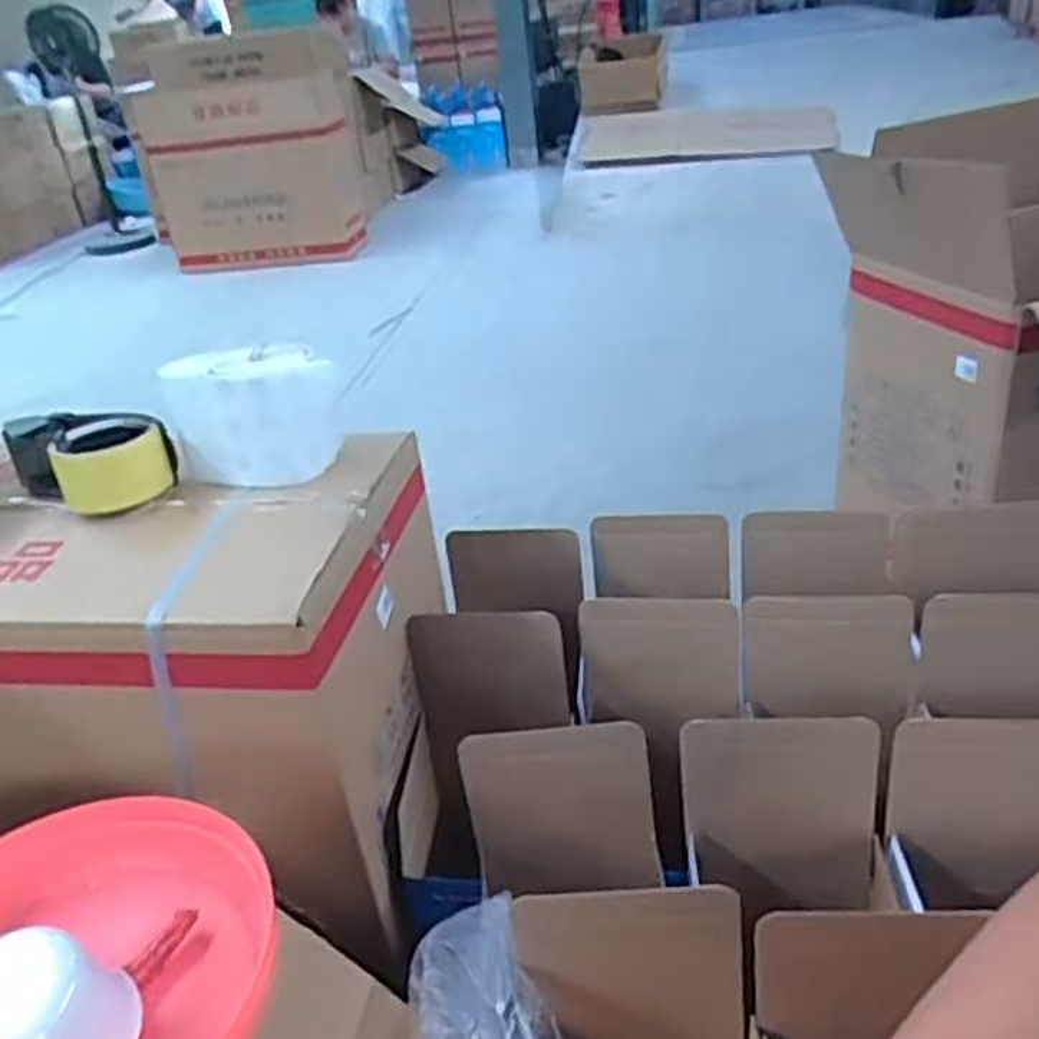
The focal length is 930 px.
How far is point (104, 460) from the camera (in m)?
0.757
